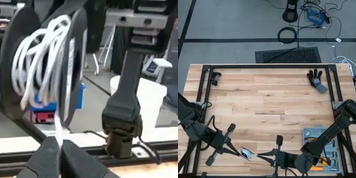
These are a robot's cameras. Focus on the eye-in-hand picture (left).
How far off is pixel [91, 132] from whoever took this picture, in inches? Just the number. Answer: 29.3
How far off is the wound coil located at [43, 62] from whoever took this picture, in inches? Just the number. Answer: 4.8
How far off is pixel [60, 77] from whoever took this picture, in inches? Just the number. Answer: 4.9
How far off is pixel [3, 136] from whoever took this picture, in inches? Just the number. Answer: 82.6
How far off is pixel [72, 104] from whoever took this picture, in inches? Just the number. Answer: 5.4
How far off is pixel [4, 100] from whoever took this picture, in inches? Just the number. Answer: 5.2
